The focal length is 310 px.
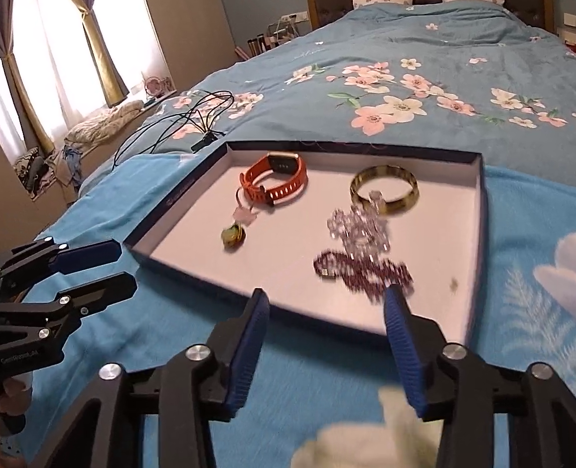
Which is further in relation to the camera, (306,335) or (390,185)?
(390,185)

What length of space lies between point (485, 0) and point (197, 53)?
229.2 cm

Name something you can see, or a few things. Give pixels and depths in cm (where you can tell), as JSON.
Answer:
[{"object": "blue blanket", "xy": [572, 348], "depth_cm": 11.6}, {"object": "gold-green bangle", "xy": [406, 176]}, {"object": "shallow dark-blue tray", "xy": [480, 234], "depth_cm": 17.7}, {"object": "black cable", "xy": [184, 119]}, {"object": "green pendant", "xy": [233, 235], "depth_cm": 26.6}, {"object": "orange watch", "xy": [293, 173]}]

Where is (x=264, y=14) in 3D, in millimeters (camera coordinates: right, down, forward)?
(-265, -1918, 2189)

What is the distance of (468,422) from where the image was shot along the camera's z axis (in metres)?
0.048

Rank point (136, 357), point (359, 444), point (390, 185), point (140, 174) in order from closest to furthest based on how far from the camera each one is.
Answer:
point (359, 444) → point (136, 357) → point (390, 185) → point (140, 174)

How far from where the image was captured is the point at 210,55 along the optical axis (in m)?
2.407

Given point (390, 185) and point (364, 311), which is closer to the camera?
point (364, 311)

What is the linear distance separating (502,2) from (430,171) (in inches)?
73.30

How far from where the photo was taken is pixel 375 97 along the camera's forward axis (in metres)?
0.535

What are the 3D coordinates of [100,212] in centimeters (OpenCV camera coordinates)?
(-29.1, -2.9, 40.7)

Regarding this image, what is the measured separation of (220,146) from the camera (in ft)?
1.202

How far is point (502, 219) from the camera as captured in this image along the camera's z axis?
203 mm

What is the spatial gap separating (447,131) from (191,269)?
430 mm

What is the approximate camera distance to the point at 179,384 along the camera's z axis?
6.7 centimetres

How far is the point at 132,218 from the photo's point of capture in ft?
1.176

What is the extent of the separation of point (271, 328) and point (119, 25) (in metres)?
2.800

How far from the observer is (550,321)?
0.135 meters
